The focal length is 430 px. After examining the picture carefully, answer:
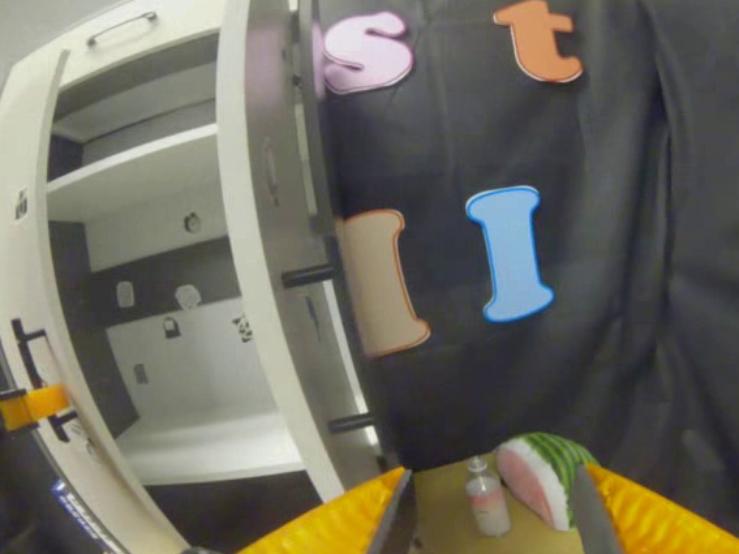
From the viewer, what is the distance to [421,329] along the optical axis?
2.310 ft

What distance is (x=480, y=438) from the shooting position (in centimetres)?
75.1

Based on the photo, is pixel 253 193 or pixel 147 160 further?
pixel 147 160

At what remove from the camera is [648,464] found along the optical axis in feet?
2.345

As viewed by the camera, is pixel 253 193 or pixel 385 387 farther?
pixel 385 387

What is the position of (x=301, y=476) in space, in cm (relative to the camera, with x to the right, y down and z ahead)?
(-11.3, 30.8, 52.7)

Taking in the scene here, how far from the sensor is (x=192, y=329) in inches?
28.15

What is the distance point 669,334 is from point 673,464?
14.40 inches

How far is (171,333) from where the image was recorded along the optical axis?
2.343ft

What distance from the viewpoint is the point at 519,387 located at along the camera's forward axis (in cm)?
71.8

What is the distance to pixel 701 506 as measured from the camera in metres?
0.560

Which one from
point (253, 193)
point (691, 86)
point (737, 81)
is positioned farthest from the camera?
point (691, 86)

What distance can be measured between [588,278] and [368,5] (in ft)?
2.368

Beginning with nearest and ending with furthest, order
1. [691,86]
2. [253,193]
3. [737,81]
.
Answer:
[253,193], [737,81], [691,86]

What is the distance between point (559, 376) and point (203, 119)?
0.837 meters

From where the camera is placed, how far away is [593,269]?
0.668 metres

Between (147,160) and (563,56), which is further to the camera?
(563,56)

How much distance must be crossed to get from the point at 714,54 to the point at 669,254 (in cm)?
46.2

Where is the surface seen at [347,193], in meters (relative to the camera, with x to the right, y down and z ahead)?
(-0.040, -0.152, 0.674)

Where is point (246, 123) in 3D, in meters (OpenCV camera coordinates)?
(-0.059, -0.076, 0.172)

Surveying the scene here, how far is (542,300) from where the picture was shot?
0.680 metres

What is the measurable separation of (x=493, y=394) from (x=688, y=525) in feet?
2.291

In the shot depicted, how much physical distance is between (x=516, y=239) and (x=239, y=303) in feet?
1.606
